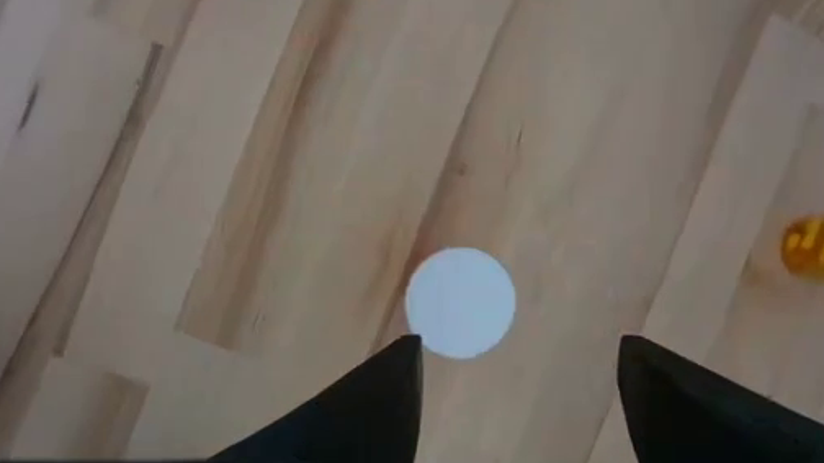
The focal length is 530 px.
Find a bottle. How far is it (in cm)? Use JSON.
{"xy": [461, 301], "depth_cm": 21.2}
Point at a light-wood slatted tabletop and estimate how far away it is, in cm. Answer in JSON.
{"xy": [214, 167], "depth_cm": 25.2}
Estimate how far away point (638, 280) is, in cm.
29.9
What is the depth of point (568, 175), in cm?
28.6
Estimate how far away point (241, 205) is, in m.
0.26
